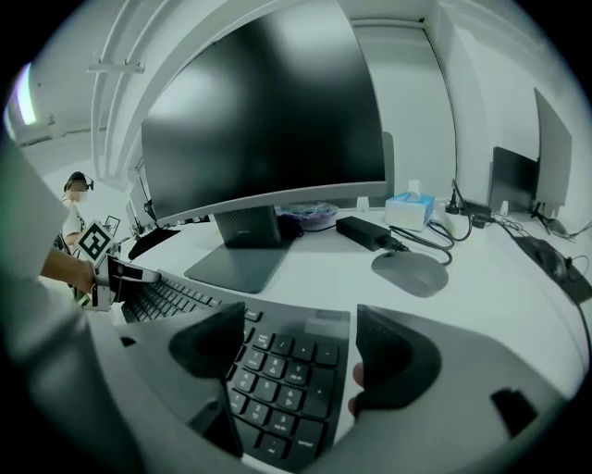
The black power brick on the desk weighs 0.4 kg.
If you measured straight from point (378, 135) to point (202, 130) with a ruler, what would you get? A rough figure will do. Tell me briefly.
I'd say 25 cm.
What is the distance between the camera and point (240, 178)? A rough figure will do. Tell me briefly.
Somewhere near 18 cm.
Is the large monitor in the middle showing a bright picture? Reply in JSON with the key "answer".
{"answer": "no"}
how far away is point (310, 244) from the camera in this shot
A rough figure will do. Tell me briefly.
Depth: 31 cm.
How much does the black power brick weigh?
The black power brick weighs 0.4 kg.
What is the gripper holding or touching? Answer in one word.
Keyboard
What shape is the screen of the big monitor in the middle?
The screen is a rectangle, though the wide lens makes it look curved.
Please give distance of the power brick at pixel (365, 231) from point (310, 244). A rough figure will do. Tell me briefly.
Around 12 cm.
